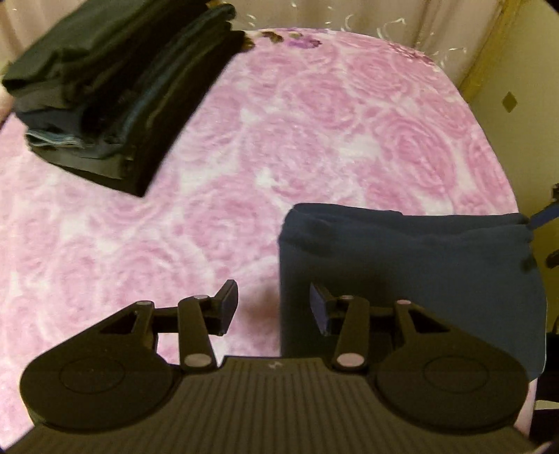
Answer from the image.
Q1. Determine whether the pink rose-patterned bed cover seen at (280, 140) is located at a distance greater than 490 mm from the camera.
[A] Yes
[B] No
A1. [B] No

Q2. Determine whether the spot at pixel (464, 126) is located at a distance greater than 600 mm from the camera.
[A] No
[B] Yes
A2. [A] No

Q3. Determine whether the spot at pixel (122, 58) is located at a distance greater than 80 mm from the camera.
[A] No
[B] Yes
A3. [B] Yes

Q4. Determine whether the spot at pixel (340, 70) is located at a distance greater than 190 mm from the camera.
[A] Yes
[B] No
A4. [A] Yes

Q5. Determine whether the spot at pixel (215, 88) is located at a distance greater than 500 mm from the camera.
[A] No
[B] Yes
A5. [A] No

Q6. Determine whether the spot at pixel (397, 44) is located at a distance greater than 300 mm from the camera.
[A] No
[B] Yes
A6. [B] Yes

